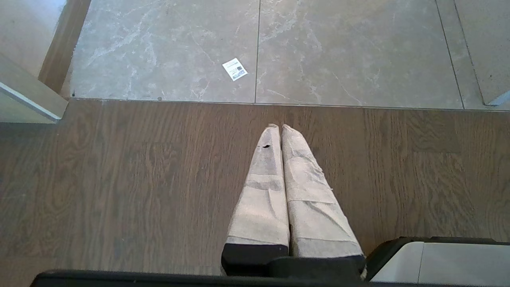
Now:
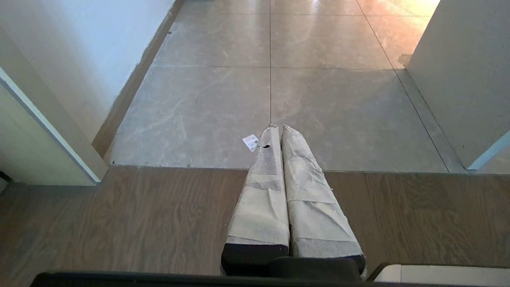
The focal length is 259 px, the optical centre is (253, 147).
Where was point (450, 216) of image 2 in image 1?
[452, 160]
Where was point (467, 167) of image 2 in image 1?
[487, 102]
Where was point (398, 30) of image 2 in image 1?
out of view
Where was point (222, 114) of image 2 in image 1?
[199, 31]
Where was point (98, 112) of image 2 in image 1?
[39, 31]
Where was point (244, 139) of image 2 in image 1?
[225, 65]
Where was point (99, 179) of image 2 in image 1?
[59, 116]
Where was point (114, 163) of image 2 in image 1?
[75, 96]
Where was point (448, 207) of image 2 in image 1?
[452, 149]
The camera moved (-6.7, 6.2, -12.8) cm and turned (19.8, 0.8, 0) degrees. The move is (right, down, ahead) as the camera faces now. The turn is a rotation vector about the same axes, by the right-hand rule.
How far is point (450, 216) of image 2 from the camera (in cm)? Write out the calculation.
Same point in image 1: (452, 160)
Lens distortion: small
Without the rotation = (452, 160) rotated by (-19.8, -0.8, 0) degrees = (462, 254)
Shift in y = 254 − 216 = 38 px
Pixels from centre = 254 − 147 = 107 px
Depth = (focal length × move down − pixels from centre × move ahead) ÷ shift = (259 × 6.2 − 107 × (-12.8)) ÷ 38 = (1605.8 − (-1369.6)) ÷ 38 = 2975.4 ÷ 38 = 78.3 cm
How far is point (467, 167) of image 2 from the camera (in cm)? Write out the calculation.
Same point in image 1: (487, 102)
Lens distortion: small
Without the rotation = (487, 102) rotated by (-19.8, -0.8, 0) degrees = (481, 192)
Shift in y = 192 − 167 = 25 px
Pixels from centre = 192 − 147 = 45 px
Depth = (focal length × move down − pixels from centre × move ahead) ÷ shift = (259 × 6.2 − 45 × (-12.8)) ÷ 25 = (1605.8 − (-576)) ÷ 25 = 2181.8 ÷ 25 = 87.3 cm
